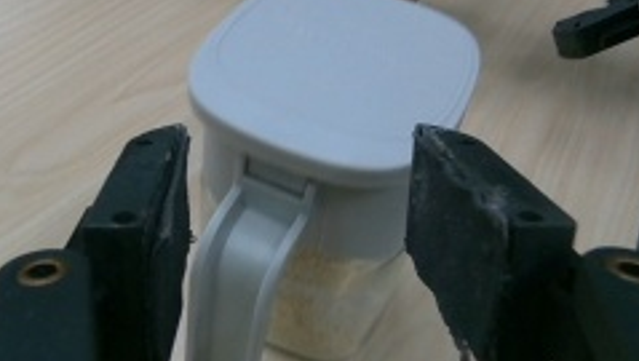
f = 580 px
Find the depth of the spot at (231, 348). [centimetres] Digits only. 16.6
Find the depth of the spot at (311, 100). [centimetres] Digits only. 15.2
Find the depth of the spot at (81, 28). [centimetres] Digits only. 34.5
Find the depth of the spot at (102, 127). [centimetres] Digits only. 28.6
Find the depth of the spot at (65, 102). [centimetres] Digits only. 29.4
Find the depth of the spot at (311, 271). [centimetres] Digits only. 17.9
